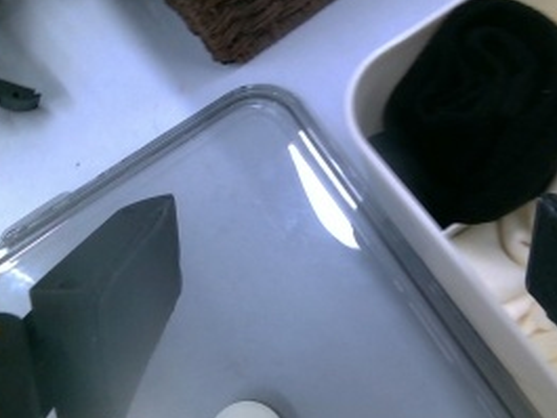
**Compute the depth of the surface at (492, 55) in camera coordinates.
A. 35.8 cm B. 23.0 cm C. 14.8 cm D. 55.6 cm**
C

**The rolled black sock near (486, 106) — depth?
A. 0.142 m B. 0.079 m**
A

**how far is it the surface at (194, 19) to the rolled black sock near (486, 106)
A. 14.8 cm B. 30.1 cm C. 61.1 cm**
A

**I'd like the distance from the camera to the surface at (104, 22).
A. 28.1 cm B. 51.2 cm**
A

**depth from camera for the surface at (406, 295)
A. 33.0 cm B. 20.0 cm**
B

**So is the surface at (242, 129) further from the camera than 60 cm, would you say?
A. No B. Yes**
A

